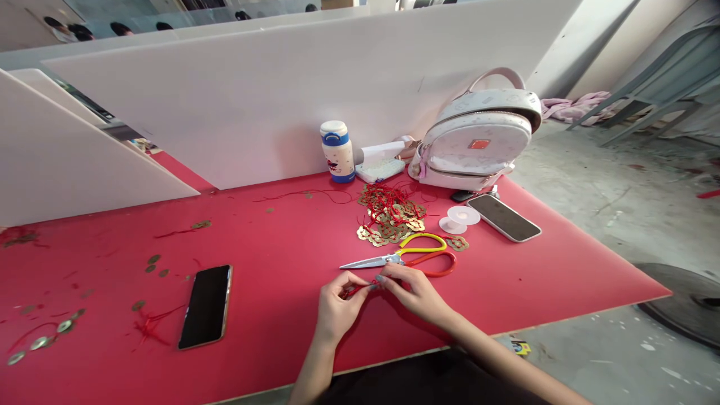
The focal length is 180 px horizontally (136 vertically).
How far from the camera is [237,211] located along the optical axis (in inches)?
19.72

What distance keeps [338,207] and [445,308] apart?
0.344m

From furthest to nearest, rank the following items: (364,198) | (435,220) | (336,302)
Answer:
(364,198) > (435,220) > (336,302)

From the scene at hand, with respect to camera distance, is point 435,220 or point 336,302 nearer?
point 336,302

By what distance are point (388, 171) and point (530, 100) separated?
1.053 feet

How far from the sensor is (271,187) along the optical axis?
56.0cm

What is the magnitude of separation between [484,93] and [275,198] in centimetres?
58.3

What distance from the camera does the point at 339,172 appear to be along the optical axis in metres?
0.500

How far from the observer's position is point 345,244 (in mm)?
415

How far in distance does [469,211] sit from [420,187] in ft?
0.571

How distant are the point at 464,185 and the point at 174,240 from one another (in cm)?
77.8

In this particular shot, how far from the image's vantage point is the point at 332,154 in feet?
1.440

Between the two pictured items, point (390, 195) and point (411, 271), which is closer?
point (411, 271)

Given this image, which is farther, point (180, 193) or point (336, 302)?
point (180, 193)

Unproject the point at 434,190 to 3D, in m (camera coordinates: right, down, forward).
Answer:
(0.213, -0.048, 0.529)

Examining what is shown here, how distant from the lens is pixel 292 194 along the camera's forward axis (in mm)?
532

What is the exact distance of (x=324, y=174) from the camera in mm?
585

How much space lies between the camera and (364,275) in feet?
1.120

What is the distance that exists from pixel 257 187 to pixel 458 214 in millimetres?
577

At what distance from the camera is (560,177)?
159.2 cm

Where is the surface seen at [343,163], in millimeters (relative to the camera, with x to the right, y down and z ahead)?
(-45, -139, 467)

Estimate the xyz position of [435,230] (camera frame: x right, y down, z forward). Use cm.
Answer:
(17.6, 8.5, 43.4)

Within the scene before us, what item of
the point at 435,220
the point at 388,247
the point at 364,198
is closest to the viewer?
the point at 388,247
